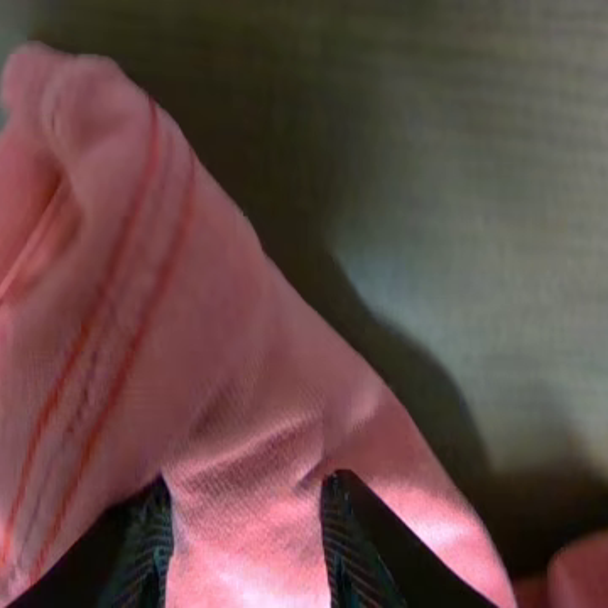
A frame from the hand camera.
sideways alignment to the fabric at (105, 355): Left by 23 millimetres
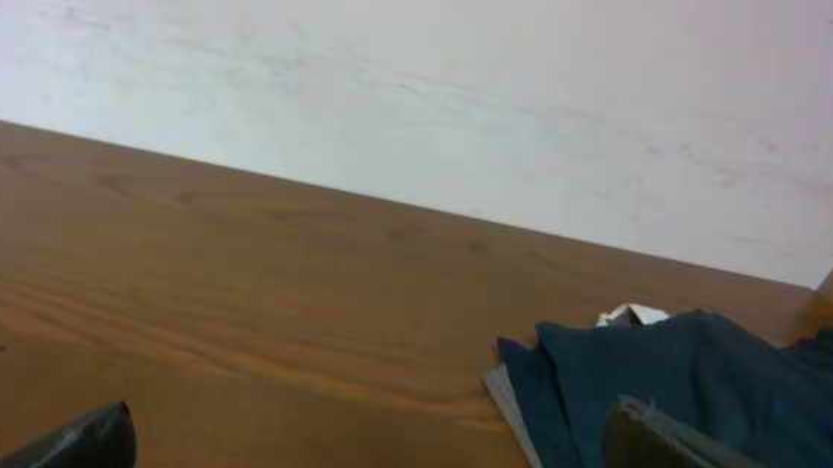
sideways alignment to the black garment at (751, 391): Right by 254 millimetres
